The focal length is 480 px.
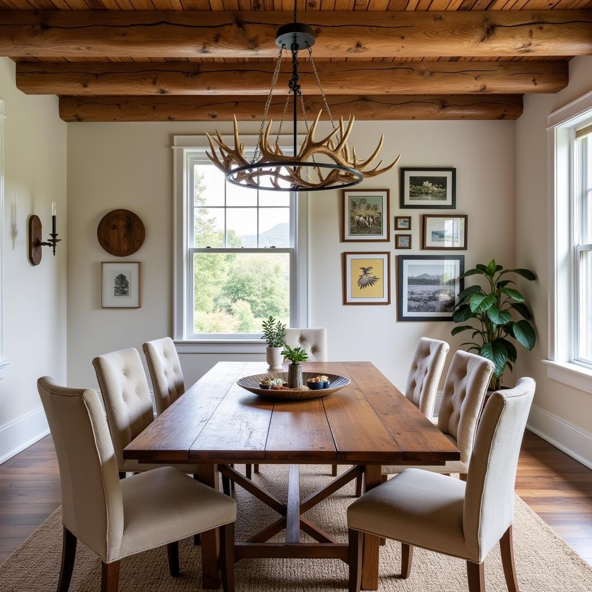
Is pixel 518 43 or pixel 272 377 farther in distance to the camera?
pixel 518 43

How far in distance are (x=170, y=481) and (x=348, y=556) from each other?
0.77m

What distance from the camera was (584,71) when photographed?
3.47m

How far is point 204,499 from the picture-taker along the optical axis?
5.95 feet

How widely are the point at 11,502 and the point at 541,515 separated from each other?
3000mm

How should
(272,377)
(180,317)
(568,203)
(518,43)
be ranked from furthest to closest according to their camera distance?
(180,317)
(568,203)
(518,43)
(272,377)

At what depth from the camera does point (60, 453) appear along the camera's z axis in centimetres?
169

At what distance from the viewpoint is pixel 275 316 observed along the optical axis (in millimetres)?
4527

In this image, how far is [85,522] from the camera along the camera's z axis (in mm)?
1623

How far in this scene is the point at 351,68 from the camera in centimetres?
379

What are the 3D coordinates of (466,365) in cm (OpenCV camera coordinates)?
(83, 34, 233)

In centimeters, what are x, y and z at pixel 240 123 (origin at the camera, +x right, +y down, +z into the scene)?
(-51, -158, 439)

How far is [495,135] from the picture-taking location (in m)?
4.45

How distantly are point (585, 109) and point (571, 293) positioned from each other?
4.43ft

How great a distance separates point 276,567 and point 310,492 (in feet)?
2.48

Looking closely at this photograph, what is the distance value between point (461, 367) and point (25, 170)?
11.5 feet

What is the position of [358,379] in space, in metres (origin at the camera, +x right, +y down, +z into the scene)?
(0.36, 0.48, 2.78)

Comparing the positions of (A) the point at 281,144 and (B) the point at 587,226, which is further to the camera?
(A) the point at 281,144

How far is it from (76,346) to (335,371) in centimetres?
272

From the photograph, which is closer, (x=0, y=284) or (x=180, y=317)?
(x=0, y=284)

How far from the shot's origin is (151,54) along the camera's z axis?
313 cm

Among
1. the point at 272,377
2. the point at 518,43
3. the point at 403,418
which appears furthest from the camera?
the point at 518,43

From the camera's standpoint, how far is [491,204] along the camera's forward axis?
446 centimetres
